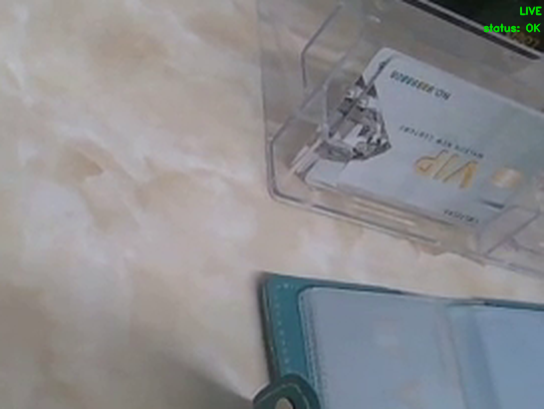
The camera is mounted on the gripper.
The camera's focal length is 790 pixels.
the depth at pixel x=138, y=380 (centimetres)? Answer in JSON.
{"estimate_cm": 21.2}
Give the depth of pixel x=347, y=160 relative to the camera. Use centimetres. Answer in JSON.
{"estimate_cm": 27.9}
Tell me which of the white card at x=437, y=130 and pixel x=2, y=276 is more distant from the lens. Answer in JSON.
{"estimate": "white card at x=437, y=130"}
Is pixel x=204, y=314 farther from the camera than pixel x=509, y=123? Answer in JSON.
{"estimate": false}
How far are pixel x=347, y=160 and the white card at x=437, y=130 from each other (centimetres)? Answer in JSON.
{"estimate_cm": 3.2}
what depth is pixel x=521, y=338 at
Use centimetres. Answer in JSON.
{"estimate_cm": 29.7}
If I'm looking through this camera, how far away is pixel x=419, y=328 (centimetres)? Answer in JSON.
{"estimate_cm": 26.8}
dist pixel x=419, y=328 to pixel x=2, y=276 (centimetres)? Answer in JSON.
{"estimate_cm": 13.9}
